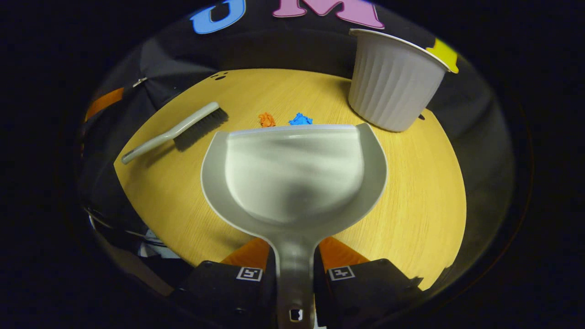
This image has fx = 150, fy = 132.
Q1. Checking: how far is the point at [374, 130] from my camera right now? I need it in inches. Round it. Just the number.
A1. 11

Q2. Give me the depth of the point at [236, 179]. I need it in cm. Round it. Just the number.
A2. 17

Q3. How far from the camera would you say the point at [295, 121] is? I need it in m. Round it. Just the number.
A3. 0.26

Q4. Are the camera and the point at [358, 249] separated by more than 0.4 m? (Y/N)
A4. N

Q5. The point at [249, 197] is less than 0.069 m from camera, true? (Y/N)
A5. N

